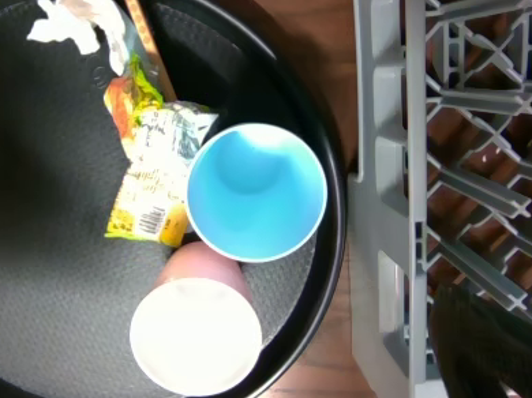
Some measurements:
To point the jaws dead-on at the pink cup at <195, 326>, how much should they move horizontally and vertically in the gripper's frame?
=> It's 1 centimetre to the left and 12 centimetres down.
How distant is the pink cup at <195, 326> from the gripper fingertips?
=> 17 centimetres from the fingertips.
